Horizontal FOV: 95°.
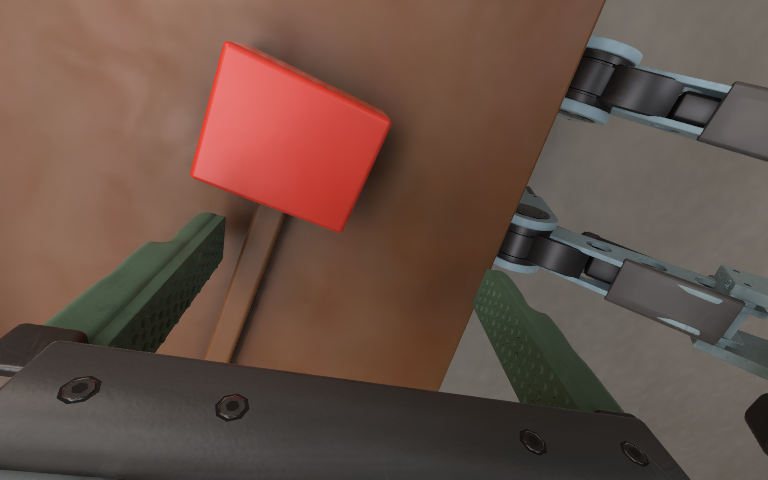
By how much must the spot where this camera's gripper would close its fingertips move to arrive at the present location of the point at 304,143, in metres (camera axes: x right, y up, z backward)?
(-0.016, 0.042, 0.036)

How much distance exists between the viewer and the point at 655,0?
2.718ft

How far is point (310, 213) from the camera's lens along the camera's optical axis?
0.127 m

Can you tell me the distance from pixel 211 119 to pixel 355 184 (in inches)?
1.94

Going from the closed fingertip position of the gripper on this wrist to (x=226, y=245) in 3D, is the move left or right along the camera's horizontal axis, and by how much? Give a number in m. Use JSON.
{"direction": "left", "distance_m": 0.060}

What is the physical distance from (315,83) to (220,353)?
0.134m

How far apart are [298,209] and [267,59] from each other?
0.156ft

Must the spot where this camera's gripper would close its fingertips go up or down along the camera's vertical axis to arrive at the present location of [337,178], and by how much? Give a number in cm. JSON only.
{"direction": "up", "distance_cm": 3.1}

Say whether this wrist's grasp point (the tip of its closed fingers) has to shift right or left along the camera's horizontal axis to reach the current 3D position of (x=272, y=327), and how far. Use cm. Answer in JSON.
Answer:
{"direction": "left", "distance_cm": 4.6}

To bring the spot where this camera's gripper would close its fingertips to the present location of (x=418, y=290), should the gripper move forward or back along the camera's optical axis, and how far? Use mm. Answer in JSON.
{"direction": "forward", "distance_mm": 29}

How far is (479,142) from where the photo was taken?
0.151 meters

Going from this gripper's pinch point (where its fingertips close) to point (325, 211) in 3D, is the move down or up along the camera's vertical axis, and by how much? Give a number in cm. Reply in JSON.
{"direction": "up", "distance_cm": 2.0}

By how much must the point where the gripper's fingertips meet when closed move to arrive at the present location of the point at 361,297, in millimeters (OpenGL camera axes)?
(-1, -19, -27)

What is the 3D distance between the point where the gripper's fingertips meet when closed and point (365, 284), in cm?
2.6

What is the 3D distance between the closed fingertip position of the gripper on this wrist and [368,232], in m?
0.018

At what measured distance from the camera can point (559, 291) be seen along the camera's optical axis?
1.178 m

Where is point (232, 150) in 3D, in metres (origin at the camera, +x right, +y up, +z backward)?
(-0.049, 0.029, -0.115)

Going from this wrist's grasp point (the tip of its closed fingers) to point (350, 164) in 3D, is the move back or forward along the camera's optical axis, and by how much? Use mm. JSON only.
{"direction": "back", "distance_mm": 31}

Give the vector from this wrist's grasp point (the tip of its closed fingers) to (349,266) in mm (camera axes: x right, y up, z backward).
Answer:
(-6, -2, -18)

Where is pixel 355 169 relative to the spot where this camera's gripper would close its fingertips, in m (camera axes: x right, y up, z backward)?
(0.001, 0.034, 0.030)
